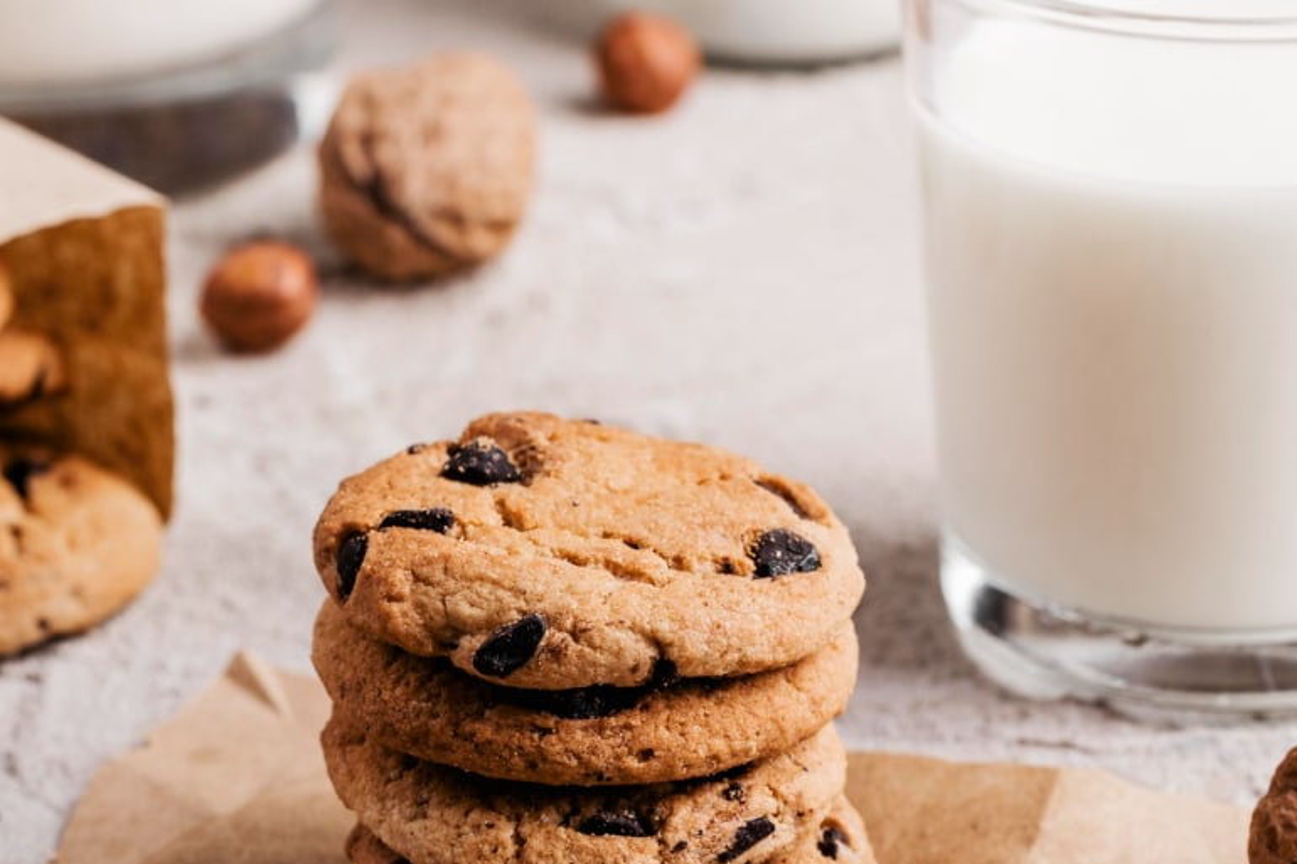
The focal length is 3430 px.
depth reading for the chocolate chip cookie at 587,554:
0.362 m.
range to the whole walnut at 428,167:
0.561 m.
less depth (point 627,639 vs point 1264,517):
Point 627,639.
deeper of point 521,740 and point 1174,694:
Point 1174,694.
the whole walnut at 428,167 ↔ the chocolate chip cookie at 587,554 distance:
0.209 m.
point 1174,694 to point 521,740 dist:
0.120 m.
